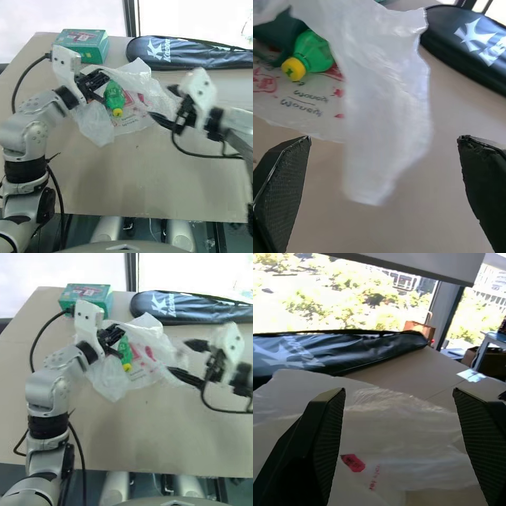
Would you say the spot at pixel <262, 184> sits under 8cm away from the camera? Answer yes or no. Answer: yes
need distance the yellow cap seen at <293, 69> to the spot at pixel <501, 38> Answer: approximately 45.8cm
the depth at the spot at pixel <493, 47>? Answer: approximately 43.9cm
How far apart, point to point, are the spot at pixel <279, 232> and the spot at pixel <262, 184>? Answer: approximately 1.8cm
